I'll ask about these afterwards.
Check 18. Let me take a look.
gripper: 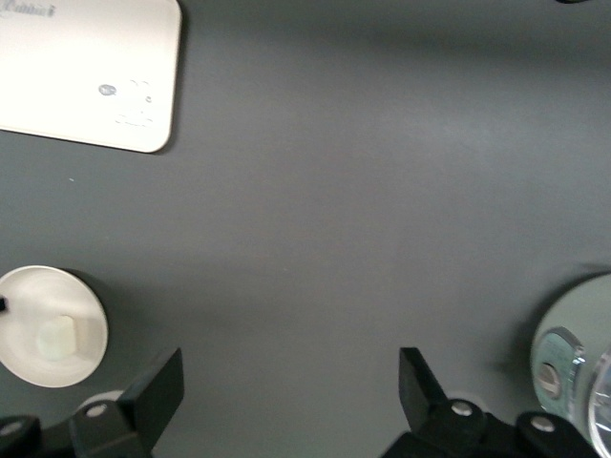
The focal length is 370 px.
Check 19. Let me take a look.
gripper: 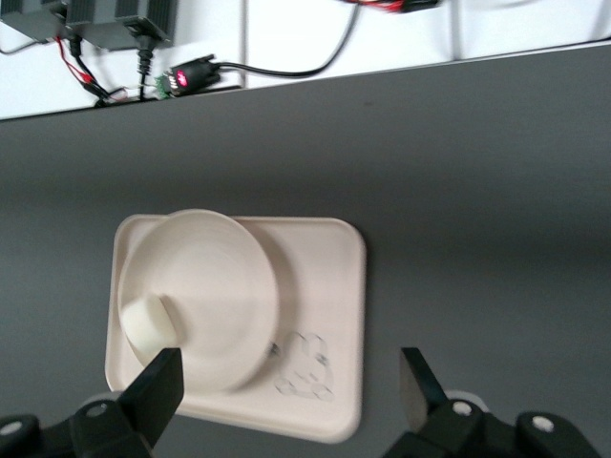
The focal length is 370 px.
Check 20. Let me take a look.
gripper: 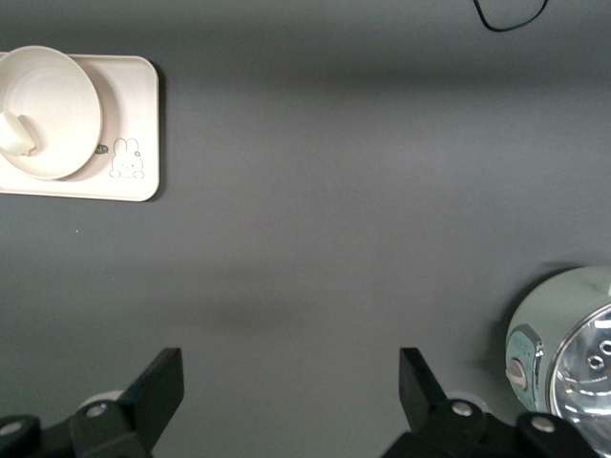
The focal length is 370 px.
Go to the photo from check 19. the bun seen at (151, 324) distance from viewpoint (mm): 409
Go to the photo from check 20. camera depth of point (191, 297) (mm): 621
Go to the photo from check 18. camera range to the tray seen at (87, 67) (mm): 531
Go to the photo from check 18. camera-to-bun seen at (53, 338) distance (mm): 597
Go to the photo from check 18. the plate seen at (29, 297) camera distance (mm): 592
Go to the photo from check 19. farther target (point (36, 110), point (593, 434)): point (36, 110)
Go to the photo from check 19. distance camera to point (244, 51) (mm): 450
